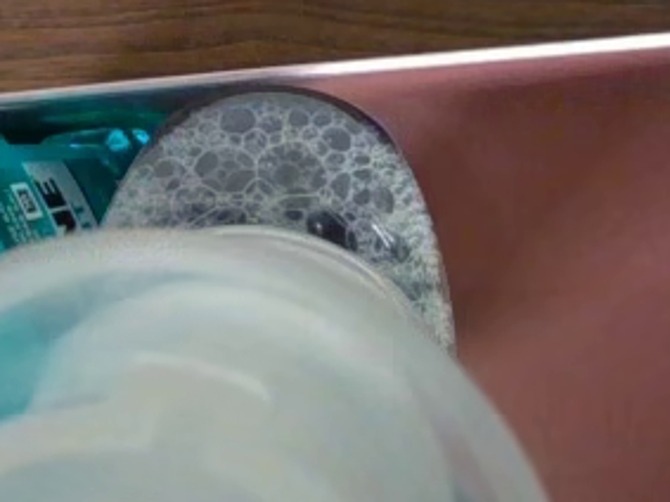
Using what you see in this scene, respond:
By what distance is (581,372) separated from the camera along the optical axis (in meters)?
0.229

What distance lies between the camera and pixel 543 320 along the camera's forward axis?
22.7 centimetres

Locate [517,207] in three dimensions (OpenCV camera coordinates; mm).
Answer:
(51, -12, 223)

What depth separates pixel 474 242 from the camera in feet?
0.736

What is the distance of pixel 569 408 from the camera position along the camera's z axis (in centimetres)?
23.0

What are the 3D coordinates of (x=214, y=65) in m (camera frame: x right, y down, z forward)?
(-0.035, -0.054, 0.219)

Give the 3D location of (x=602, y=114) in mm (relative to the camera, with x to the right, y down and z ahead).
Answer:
(73, -38, 219)

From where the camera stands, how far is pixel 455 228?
8.81 inches

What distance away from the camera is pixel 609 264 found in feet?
0.738

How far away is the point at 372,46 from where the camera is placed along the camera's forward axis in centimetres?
21.8

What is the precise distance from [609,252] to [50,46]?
0.171 meters

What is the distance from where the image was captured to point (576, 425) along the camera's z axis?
0.758 ft

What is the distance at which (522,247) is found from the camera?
0.224m
